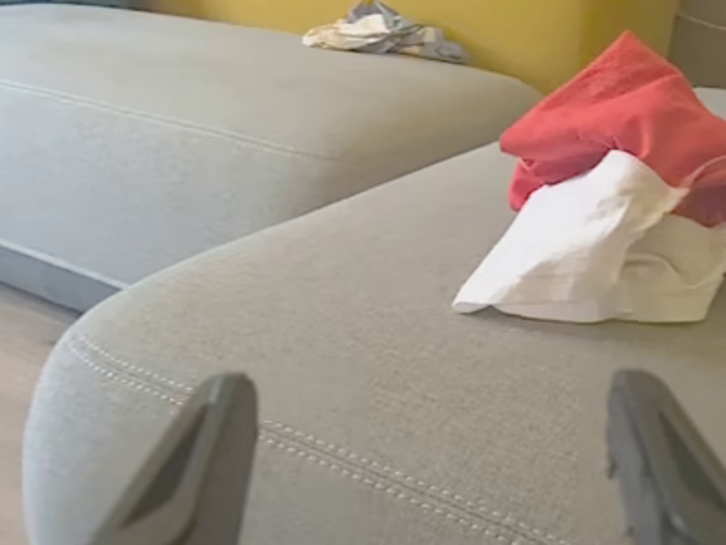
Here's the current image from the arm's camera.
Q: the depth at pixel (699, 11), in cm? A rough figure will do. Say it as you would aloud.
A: one hundred fifty-two centimetres
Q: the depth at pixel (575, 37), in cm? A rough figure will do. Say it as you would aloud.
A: one hundred thirty-two centimetres
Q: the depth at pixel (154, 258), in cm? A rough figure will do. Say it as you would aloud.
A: one hundred twelve centimetres
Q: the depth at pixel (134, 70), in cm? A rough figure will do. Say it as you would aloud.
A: one hundred nineteen centimetres
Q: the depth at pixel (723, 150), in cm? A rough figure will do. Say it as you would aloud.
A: forty-seven centimetres
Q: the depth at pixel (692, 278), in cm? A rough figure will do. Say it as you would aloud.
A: fifty centimetres
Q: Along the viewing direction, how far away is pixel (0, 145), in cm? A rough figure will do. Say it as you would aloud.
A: one hundred twenty-four centimetres
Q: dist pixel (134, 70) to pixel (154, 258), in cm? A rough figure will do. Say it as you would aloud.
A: twenty-five centimetres
